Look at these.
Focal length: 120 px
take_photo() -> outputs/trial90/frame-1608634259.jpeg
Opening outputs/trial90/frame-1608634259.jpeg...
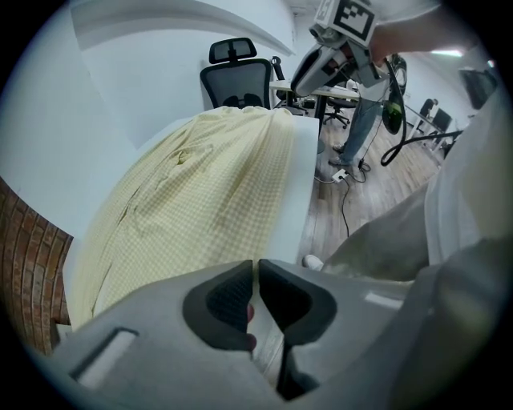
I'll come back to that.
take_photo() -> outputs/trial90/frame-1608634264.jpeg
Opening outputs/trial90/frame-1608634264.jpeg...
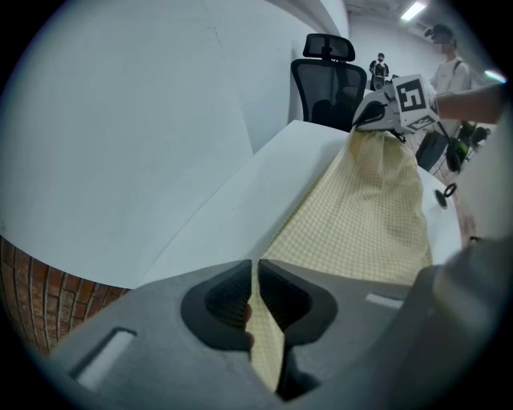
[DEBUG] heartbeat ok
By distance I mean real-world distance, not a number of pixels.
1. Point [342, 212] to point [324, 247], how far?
2.5 in
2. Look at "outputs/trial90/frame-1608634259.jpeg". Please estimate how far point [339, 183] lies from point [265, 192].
48.6 in
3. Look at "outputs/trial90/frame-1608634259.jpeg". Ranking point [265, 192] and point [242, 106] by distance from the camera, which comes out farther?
point [242, 106]
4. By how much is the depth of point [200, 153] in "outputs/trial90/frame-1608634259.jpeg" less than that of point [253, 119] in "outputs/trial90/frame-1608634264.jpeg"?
11.1 in
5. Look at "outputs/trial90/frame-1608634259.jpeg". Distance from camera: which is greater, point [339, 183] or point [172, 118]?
point [339, 183]
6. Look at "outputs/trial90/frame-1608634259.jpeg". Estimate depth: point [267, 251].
4.5 in
